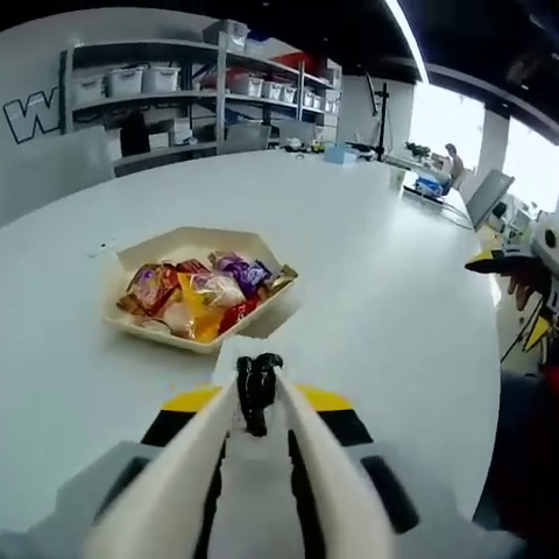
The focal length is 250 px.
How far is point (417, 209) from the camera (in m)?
0.619
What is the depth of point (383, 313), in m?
0.257
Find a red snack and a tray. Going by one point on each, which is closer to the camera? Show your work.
Red snack: at (242, 309), depth ≈ 21.6 cm
Tray: at (183, 243), depth ≈ 33.8 cm
Compare the depths: 21.6 < 33.8
Answer: red snack
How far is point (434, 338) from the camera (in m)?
0.223
